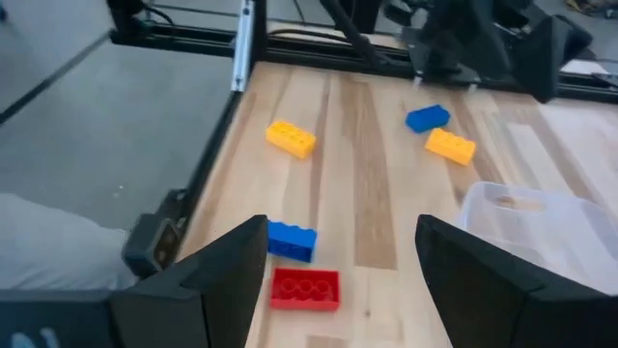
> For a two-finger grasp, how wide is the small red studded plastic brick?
1.4 inches
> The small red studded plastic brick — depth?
11.4 inches
